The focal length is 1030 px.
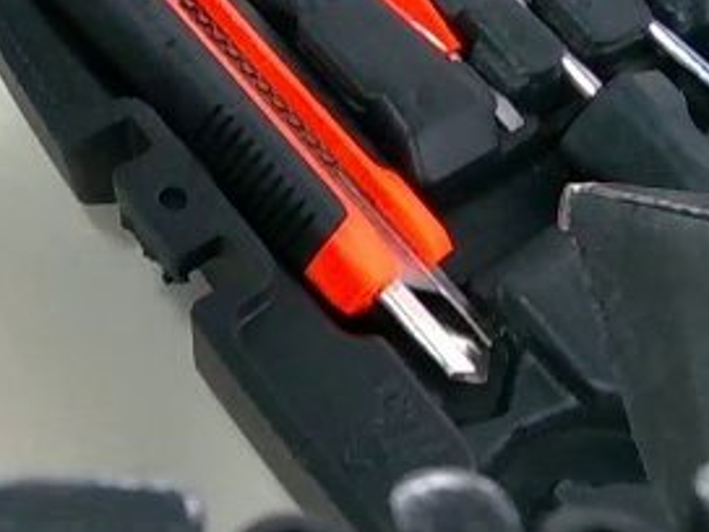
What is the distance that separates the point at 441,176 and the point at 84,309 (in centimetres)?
6.9

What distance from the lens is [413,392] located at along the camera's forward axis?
165 millimetres

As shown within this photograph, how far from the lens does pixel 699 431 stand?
0.284 ft

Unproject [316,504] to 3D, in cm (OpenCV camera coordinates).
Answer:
(-0.6, 3.5, 16.0)

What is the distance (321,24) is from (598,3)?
2.27 inches

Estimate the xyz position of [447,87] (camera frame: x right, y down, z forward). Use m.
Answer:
(0.017, -0.034, 0.197)

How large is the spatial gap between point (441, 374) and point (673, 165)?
5.9cm

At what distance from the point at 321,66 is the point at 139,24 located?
3.6cm

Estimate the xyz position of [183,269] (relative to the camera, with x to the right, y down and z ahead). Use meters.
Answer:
(-0.028, 0.000, 0.167)

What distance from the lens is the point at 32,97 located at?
0.582 ft

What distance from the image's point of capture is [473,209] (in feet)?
0.663

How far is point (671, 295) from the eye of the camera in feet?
0.295

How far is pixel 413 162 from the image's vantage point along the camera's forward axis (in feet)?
0.632

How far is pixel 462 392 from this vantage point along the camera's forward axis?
17.6cm

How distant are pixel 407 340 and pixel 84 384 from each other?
0.055m

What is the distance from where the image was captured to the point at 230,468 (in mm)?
173

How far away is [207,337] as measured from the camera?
0.161 m

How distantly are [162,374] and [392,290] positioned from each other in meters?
0.042
